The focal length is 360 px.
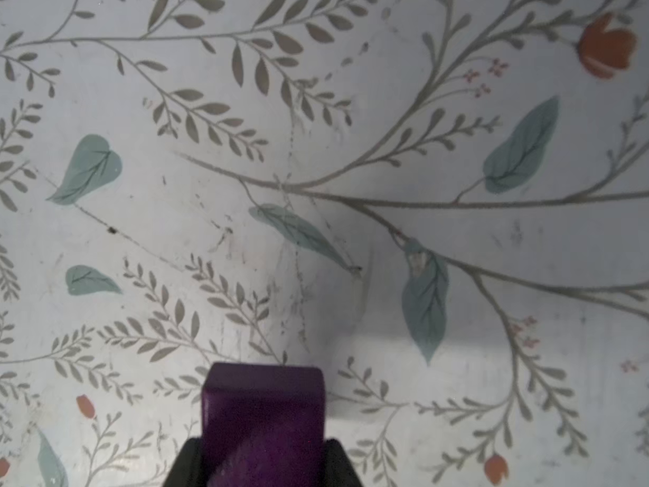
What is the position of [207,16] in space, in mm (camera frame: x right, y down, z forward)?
(-41, -72, 119)

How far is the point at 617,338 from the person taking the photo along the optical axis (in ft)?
0.431

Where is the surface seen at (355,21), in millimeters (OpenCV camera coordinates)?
(9, -67, 121)

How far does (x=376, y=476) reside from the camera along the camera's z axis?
0.132m

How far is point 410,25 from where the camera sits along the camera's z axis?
0.399ft

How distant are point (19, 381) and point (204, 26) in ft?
0.487

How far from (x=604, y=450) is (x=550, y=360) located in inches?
1.35

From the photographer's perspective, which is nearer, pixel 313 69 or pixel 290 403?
pixel 290 403

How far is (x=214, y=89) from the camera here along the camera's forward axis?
12.1 centimetres

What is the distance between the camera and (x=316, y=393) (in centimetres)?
8.1

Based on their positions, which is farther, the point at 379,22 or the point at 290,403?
the point at 379,22

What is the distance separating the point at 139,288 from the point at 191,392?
4.2cm

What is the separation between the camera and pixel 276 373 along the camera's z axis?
8.6 centimetres

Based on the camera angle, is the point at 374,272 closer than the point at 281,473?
No

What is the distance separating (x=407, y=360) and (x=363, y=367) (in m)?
0.016

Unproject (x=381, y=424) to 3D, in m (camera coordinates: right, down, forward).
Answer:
(0.019, 0.061, 0.131)

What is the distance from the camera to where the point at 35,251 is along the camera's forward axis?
0.401 feet

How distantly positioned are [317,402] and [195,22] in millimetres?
119

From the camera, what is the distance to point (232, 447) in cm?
7.9

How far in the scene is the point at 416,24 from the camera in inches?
4.79
